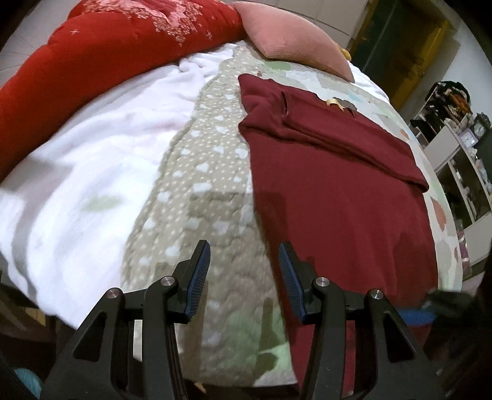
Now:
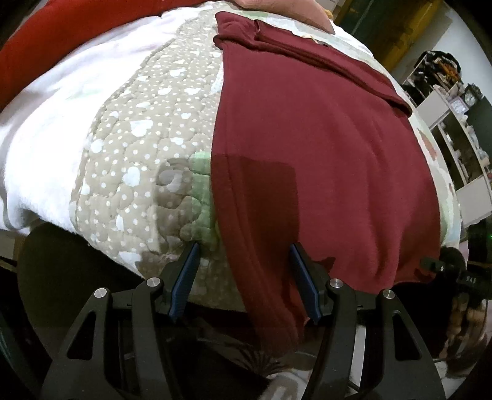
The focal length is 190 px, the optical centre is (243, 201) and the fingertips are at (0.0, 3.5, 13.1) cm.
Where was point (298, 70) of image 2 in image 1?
[324, 168]
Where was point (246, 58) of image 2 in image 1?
[273, 159]
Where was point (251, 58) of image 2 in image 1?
[279, 157]
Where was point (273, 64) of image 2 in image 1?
[300, 162]
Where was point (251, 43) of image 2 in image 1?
[279, 133]
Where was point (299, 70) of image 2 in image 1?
[325, 168]
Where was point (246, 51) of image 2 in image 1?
[274, 145]
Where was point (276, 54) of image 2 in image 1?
[303, 145]
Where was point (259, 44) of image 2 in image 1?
[286, 134]
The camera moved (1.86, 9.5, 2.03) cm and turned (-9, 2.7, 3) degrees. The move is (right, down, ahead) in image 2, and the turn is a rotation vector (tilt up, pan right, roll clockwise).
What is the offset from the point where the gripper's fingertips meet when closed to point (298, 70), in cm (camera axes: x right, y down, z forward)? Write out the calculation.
Match in image 1: (324, 168)
Lens distortion: too large to triangulate
Depth by eye ≈ 19.6 cm
Right of the camera ≈ 7.1 cm
Down from the camera ≈ -17.1 cm
From the fingertips = (right, down, depth) − fingertips = (7.1, -17.1, 19.6) − (0.0, 3.5, 13.1) = (7.1, -20.6, 6.5) cm
Between the fingers? no
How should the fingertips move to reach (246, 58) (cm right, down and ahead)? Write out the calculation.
Match in image 1: (273, 159)
Lens distortion: too large to triangulate
Depth by eye ≈ 18.1 cm
Right of the camera ≈ 0.3 cm
Down from the camera ≈ -17.1 cm
From the fingertips = (right, down, depth) − fingertips = (0.3, -17.1, 18.1) − (0.0, 3.5, 13.1) = (0.3, -20.6, 5.0) cm
Between the fingers? no
